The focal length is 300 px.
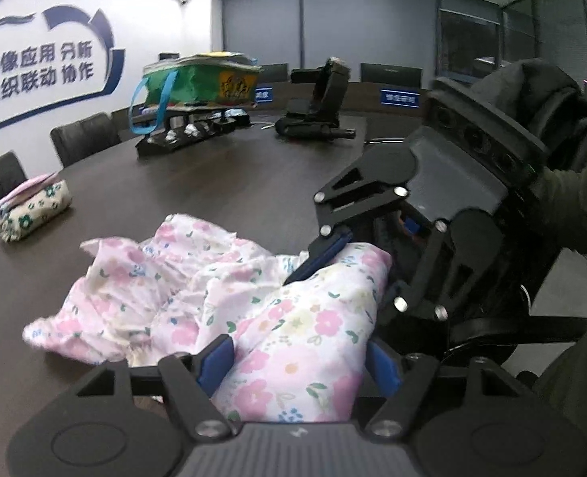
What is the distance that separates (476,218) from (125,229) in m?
0.367

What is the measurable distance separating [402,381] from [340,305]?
53 mm

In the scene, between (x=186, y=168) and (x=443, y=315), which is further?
(x=186, y=168)

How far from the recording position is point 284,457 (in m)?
0.045

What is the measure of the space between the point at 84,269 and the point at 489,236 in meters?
0.353

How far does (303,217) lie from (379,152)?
15.6 centimetres

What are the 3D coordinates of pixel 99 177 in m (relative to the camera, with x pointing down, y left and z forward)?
(-0.170, 0.491, 0.637)

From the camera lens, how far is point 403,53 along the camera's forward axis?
2959mm

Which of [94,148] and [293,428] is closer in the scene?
[293,428]

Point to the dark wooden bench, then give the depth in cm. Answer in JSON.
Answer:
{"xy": [219, 180], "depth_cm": 48.4}

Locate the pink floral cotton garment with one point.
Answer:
[203,296]

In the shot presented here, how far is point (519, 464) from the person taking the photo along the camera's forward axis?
3.3cm

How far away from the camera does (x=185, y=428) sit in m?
0.057

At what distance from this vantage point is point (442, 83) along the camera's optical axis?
0.151m

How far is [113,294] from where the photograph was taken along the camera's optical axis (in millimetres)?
165

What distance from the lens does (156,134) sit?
757mm

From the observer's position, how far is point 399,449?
47 millimetres

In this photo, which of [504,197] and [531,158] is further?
[504,197]

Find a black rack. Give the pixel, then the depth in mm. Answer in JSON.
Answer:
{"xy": [187, 130], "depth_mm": 808}

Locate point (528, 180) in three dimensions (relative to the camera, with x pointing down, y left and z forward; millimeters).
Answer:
(-41, -142, 139)
